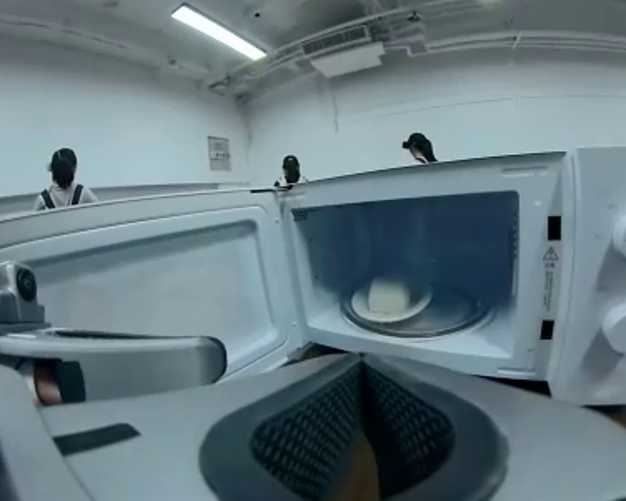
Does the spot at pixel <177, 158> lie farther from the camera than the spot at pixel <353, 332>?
Yes.

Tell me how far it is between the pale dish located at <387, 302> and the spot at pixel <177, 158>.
3.89 m.

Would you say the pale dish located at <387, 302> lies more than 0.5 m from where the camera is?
No.

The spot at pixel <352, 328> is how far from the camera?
0.35 m.

